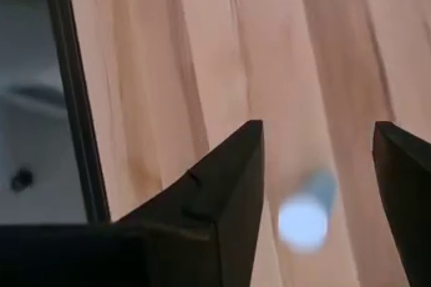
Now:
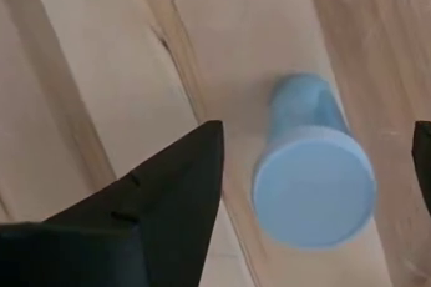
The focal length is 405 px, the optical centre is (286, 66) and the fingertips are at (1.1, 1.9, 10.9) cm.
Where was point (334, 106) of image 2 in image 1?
[332, 193]
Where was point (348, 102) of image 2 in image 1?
[342, 190]
